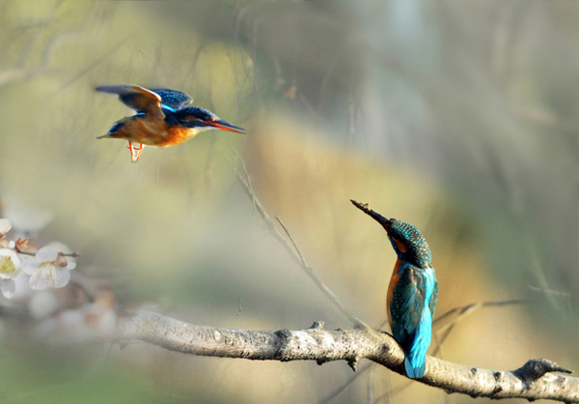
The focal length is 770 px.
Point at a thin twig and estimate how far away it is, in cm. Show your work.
Pixel: (298, 258)
Edges: (236, 173), (358, 328)
Apparent span = √((358 − 236)² + (328 − 173)²) = 197 px
Physical span ≈ 15.6 cm
Distance from the camera = focal length × physical span / apparent span = 770 × 15.6 / 197 = 61.0 cm
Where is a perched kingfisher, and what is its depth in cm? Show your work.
Pixel: (409, 291)
Edges: (399, 221), (421, 376)
Apparent span = √((421 − 399)² + (376 − 221)²) = 157 px
Physical span ≈ 12.4 cm
Distance from the camera = focal length × physical span / apparent span = 770 × 12.4 / 157 = 60.8 cm
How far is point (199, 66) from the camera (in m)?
0.584
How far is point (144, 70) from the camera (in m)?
0.559
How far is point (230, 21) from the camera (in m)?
0.607
